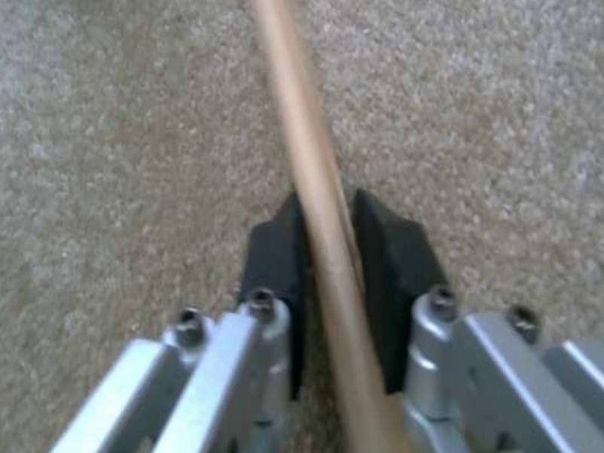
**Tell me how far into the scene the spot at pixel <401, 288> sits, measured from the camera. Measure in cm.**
It's 8.3 cm away.

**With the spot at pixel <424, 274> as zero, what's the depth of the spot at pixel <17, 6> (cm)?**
8.1 cm behind.

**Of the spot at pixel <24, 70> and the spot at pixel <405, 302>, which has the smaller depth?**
The spot at pixel <405, 302> is nearer.

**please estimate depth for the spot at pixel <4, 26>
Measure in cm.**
Its depth is about 16.3 cm.

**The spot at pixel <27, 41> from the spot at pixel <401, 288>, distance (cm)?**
Around 18.3 cm.

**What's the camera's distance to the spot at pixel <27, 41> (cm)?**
Somewhere near 16.1 cm.

